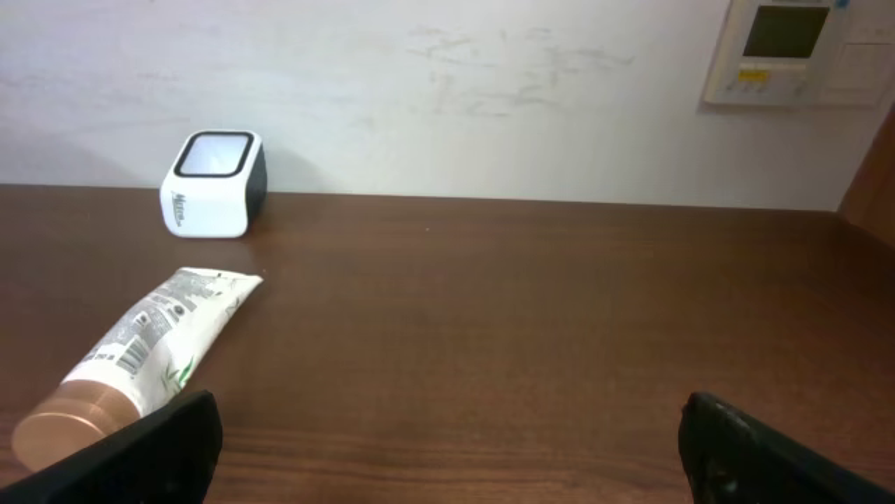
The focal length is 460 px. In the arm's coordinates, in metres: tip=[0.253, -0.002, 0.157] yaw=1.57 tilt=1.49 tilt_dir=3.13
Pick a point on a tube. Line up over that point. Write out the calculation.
Tube: pixel (134, 370)
Going straight down, the gripper lands: below the picture
Gap right in the picture ≈ -0.176 m
Gap up in the picture ≈ 0.128 m
Picture right, in the arm's axes = (cos(yaw), sin(yaw)) = (cos(1.57), sin(1.57)) = (0.001, 1.000)
Picture up, in the arm's axes = (-sin(yaw), cos(yaw)) = (-1.000, 0.001)
Move = gap right × picture right + gap up × picture up = -0.176 × (0.001, 1.000) + 0.128 × (-1.000, 0.001) = (-0.128, -0.176) m
Target = tip + move = (0.253, -0.002) + (-0.128, -0.176) = (0.125, -0.178) m
Distance to move = √((-0.128)² + (-0.176)²) = 0.218 m
Lined up before moving (within 0.02 m)? 0.218 ≥ 0.02, so no
